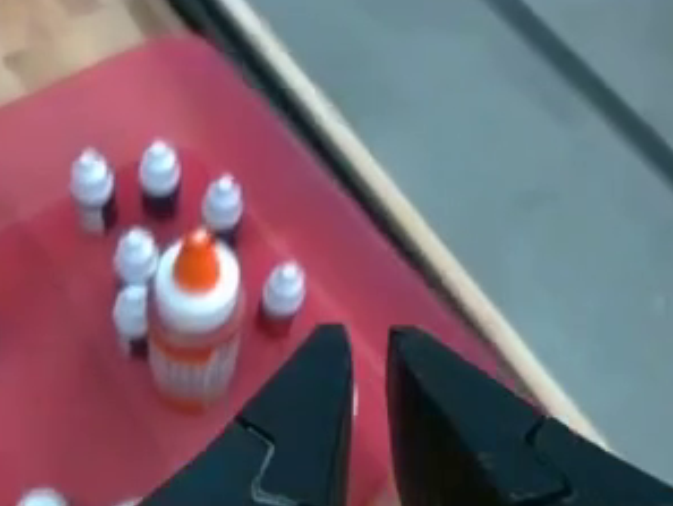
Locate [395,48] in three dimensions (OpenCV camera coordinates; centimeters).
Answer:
(13.0, -45.6, 164.8)

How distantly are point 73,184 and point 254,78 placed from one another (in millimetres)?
122

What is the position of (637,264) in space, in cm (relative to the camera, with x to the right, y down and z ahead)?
(59.5, 2.2, 148.0)

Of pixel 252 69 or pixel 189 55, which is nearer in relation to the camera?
pixel 189 55

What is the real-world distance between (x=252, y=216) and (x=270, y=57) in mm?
98

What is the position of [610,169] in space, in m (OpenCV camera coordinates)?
(0.582, -0.179, 1.589)

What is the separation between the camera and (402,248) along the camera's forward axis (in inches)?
14.16

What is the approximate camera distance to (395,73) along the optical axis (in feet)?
5.275

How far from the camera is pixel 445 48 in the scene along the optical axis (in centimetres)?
167.6

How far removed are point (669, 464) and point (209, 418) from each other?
1193mm

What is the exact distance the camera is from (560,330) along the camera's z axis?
137.4cm

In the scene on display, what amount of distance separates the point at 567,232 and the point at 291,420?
148.4 cm

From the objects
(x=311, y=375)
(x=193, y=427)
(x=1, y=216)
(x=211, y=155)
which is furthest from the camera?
(x=211, y=155)

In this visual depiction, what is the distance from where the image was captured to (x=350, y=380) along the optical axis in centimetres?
8.9

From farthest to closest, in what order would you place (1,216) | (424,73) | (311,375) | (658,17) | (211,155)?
(658,17) → (424,73) → (211,155) → (1,216) → (311,375)

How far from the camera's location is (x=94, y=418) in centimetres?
30.5

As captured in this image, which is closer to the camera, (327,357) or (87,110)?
(327,357)

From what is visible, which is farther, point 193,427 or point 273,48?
point 273,48

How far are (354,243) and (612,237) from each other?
1307mm

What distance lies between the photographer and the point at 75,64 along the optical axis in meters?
0.389

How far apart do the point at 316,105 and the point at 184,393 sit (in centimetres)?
17.8

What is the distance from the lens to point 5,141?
305 mm

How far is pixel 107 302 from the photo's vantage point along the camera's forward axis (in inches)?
12.99
